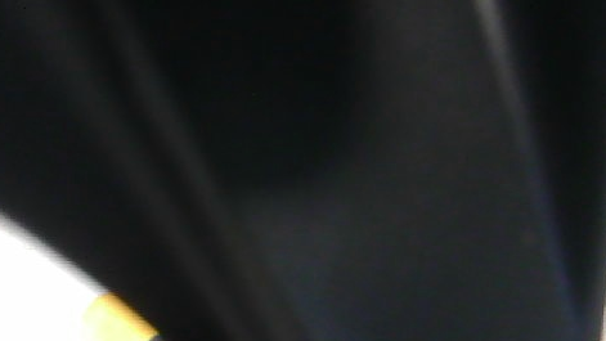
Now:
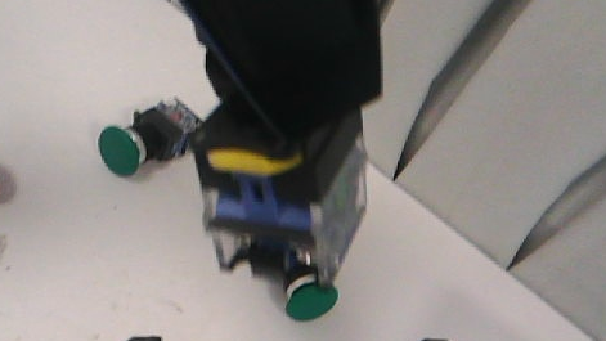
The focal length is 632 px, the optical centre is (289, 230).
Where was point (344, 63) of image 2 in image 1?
moved
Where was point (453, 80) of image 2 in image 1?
hidden
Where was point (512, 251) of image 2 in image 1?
hidden
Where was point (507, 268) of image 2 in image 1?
hidden
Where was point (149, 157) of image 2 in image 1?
hidden
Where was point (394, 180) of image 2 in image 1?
hidden
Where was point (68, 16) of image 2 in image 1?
out of view
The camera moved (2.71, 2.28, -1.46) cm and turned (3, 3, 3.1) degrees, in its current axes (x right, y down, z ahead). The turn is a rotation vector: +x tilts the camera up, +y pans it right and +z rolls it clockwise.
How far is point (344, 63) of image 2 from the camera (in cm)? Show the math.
Same point in image 1: it moved, so can't triangulate
Depth by eye ≈ 10.4 cm
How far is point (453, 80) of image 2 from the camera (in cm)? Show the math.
Same point in image 1: hidden, so can't triangulate
Depth by eye ≈ 49.3 cm
